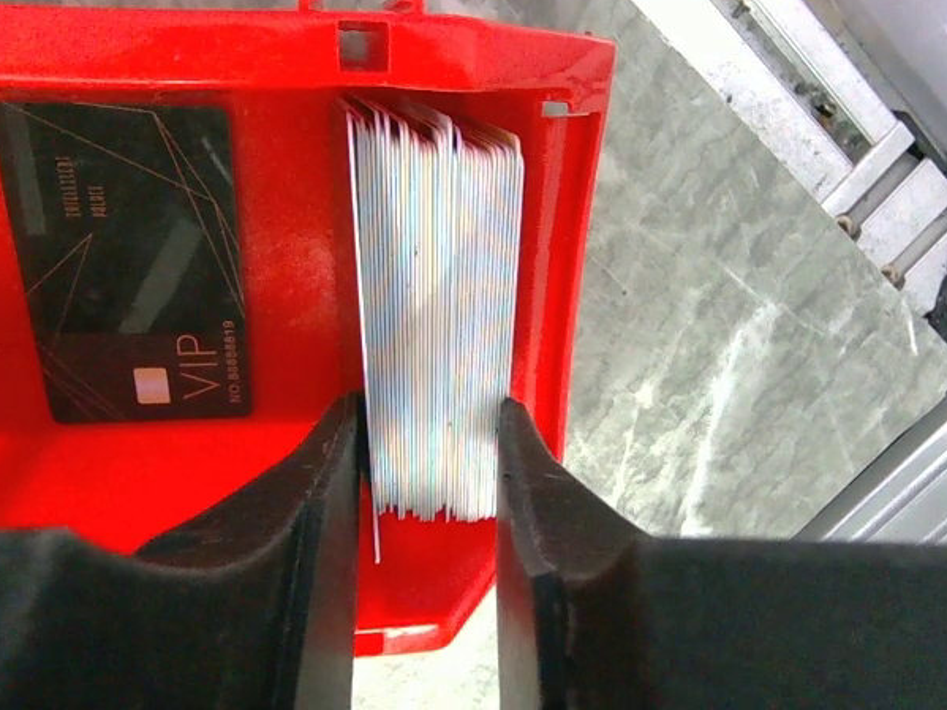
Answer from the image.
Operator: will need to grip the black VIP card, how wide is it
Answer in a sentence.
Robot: For the black VIP card, the width is 53 millimetres.
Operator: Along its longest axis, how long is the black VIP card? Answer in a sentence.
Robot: The longest side of the black VIP card is approximately 82 millimetres.
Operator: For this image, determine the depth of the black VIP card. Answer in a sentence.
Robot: The scene depth at the black VIP card is 162 millimetres.
